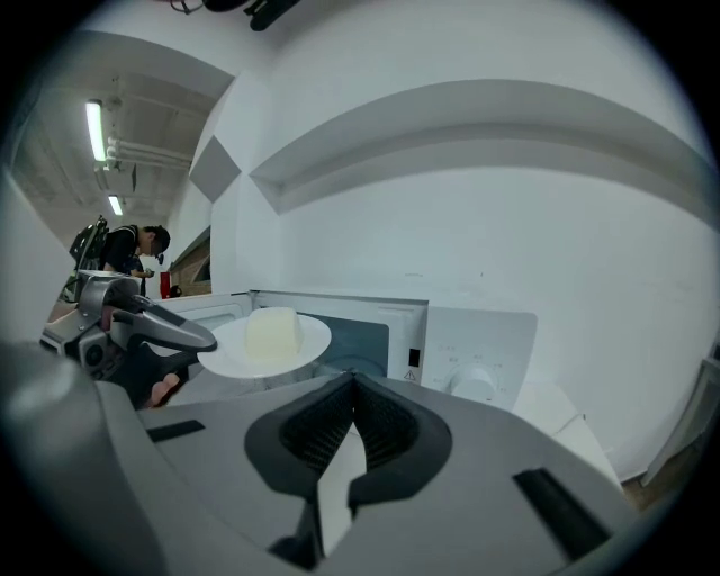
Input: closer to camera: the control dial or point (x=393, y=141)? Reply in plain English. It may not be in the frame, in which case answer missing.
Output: The control dial is nearer.
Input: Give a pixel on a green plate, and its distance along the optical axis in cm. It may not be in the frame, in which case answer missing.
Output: missing
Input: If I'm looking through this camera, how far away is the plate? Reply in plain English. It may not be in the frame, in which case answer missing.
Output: The plate sits about 14.0 cm away.
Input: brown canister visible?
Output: nope
